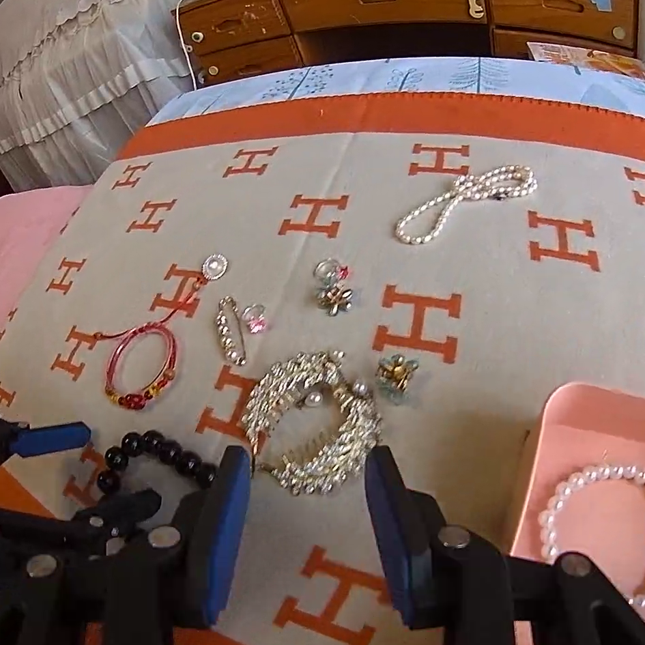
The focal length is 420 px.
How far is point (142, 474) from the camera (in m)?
0.23
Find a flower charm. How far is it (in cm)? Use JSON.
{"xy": [398, 369], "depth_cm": 20.0}
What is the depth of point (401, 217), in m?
0.27
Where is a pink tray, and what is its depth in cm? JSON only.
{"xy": [629, 431], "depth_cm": 14.6}
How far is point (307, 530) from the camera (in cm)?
18.7
